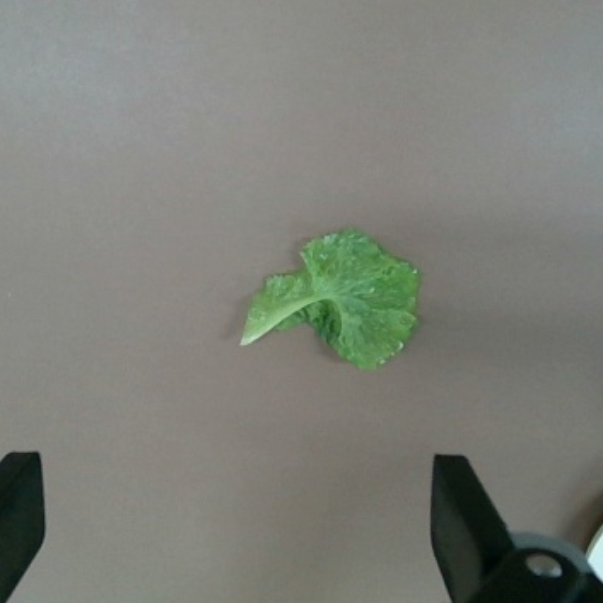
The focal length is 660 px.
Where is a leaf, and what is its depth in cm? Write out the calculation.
Pixel: (354, 291)
Opposite edges: (268, 280), (415, 310)
Size in pixels = sqrt((415 - 268)**2 + (310 - 280)**2) = 150 px
Real size ~ 13.9 cm
Distance from the camera = focal length * real size / size in pixels = 660 * 13.9 / 150 = 61.2 cm
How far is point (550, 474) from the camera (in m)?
0.67
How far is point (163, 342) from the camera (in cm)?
63.0
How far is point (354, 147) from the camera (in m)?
0.61
